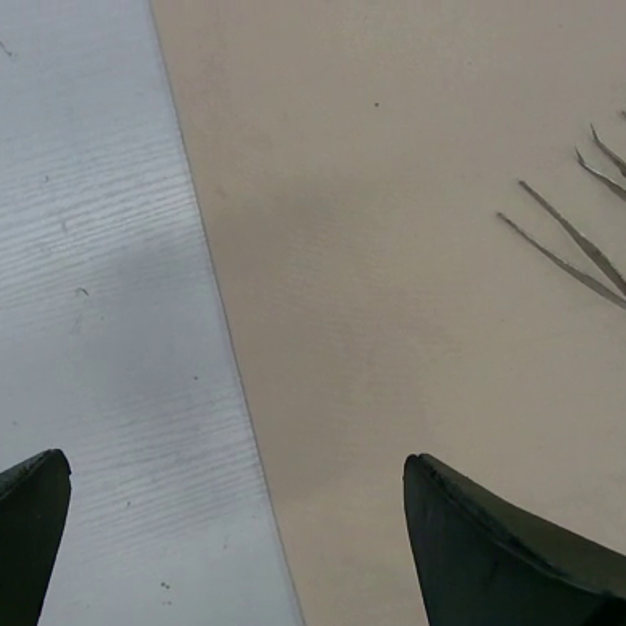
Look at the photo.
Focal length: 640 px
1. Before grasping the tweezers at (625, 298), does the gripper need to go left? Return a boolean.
false
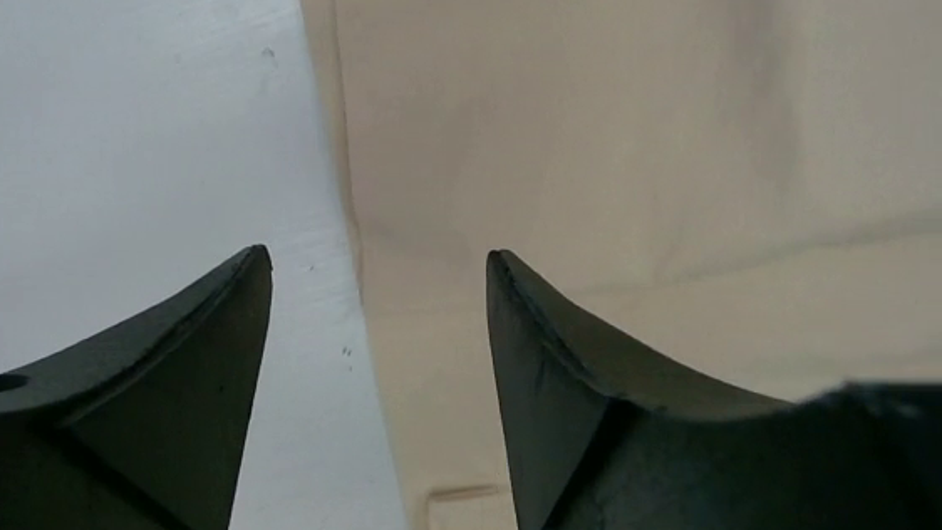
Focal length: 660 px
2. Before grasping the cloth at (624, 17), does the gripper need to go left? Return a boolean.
false
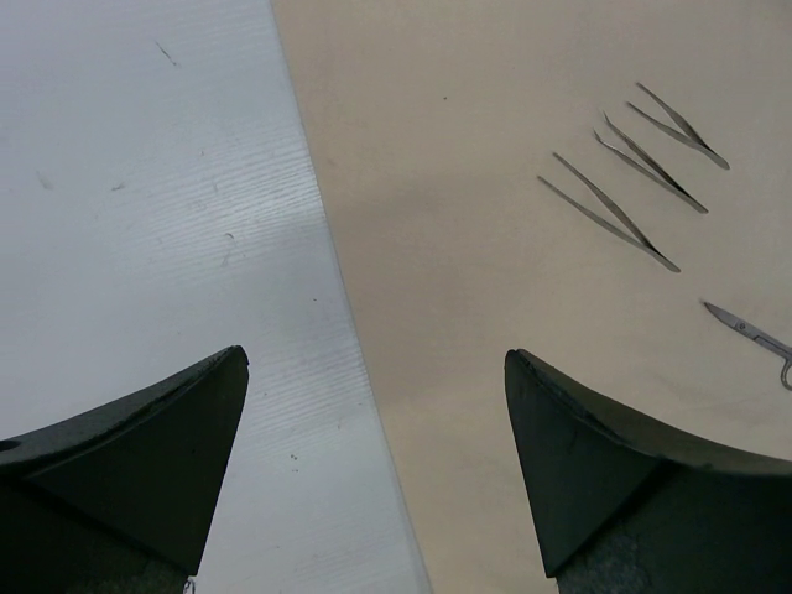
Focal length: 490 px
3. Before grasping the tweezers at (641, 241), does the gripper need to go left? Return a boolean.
false
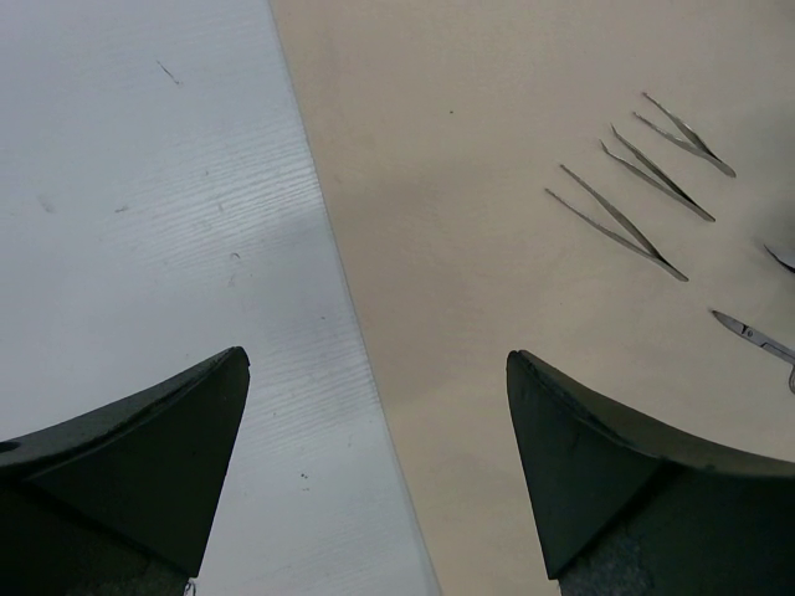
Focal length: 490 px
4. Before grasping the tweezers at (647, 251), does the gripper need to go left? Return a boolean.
false
